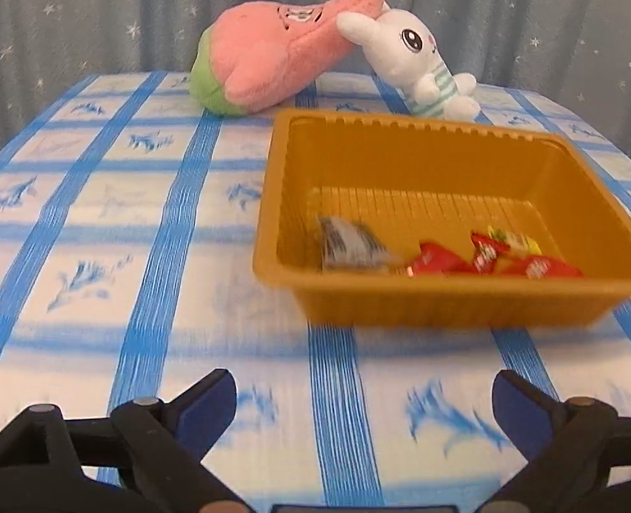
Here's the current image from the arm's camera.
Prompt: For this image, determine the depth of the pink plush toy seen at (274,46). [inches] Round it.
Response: roughly 19 inches

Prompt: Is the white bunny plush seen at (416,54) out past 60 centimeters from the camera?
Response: no

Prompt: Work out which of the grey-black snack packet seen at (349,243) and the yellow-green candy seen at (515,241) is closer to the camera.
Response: the grey-black snack packet

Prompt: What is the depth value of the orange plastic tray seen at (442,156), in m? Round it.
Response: roughly 0.40 meters

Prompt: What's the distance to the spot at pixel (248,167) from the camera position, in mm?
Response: roughly 447 millimeters

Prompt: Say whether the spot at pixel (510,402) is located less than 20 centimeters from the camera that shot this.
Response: yes

